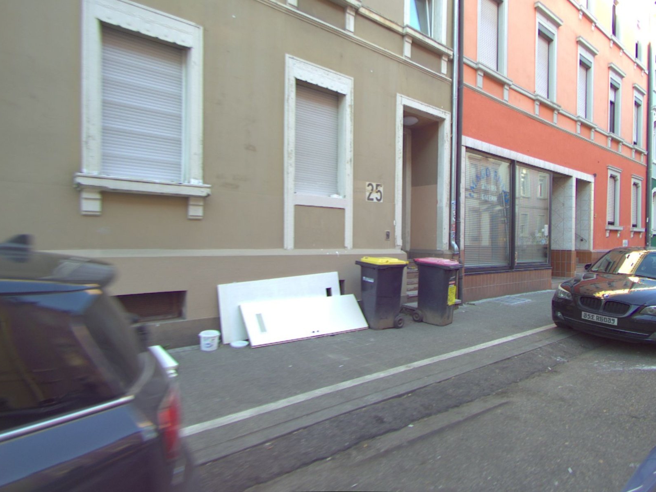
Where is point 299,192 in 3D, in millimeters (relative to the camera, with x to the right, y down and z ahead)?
(-422, -784, 6191)

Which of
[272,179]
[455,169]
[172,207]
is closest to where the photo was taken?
[172,207]

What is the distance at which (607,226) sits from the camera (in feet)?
46.4

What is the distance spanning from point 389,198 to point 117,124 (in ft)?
14.5

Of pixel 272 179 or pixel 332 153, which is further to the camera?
pixel 332 153

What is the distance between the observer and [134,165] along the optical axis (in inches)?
197

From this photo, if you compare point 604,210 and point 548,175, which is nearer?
point 548,175

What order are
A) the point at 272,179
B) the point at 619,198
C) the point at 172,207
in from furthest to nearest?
1. the point at 619,198
2. the point at 272,179
3. the point at 172,207

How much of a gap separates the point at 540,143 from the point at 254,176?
8725 mm

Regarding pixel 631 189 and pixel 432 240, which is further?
pixel 631 189

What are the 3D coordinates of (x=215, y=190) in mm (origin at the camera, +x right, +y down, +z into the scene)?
(-1479, -709, 5416)

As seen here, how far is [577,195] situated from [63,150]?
14769 mm

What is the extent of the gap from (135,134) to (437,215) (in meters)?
5.91

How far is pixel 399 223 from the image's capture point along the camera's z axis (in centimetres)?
754

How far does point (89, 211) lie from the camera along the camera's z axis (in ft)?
14.9

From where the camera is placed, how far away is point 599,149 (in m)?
13.6

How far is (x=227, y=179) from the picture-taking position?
552 cm

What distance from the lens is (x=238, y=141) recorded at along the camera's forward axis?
220 inches

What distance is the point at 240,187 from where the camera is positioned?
5604mm

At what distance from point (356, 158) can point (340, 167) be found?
32 centimetres

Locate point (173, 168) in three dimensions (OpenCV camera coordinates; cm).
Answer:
(-196, -95, 525)

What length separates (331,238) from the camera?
6569 mm

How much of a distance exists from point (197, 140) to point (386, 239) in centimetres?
363
